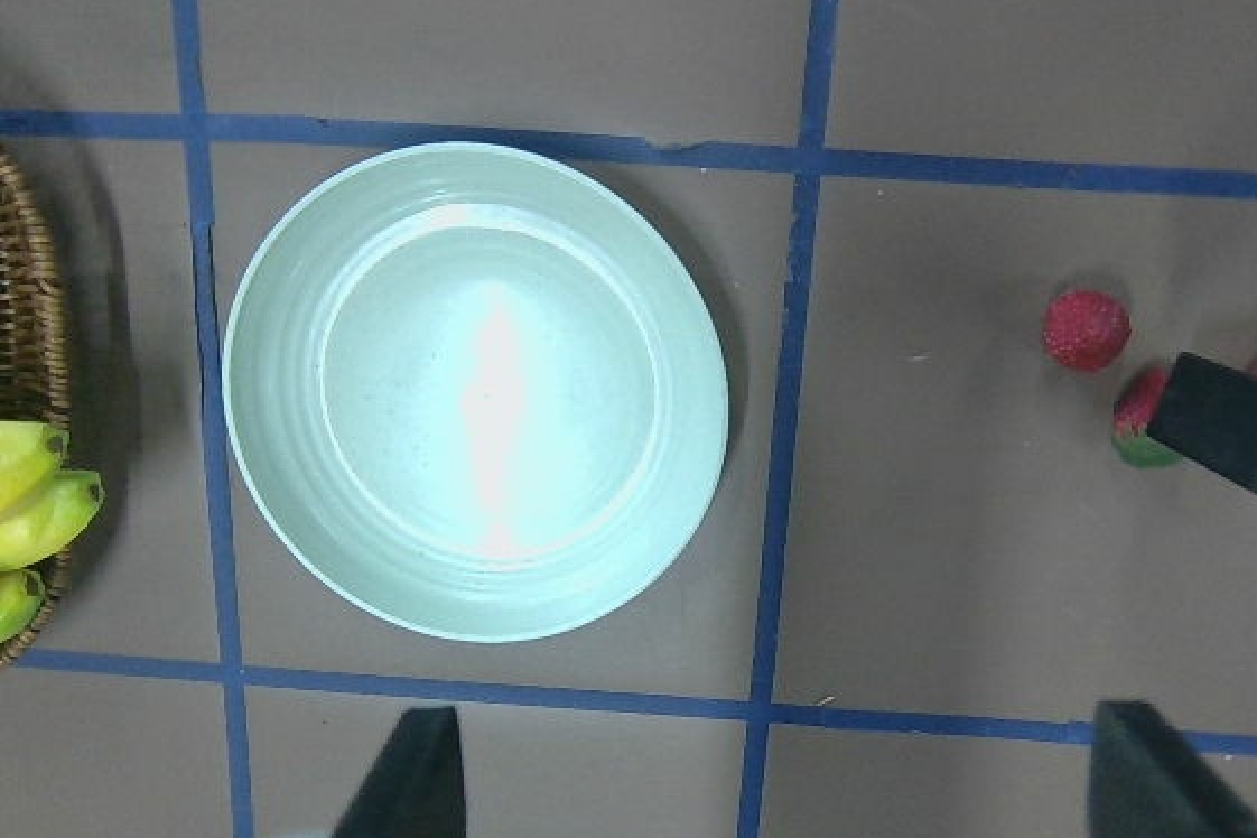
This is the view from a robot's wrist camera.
Question: Should a claim that the plate near column 473, row 373 takes up more space than the strawberry near column 1087, row 326 be corrected?
Answer: No

Question: Which would be harder to squeeze onto a nearly full shelf, the plate near column 473, row 373 or the strawberry near column 1087, row 326?
Answer: The plate

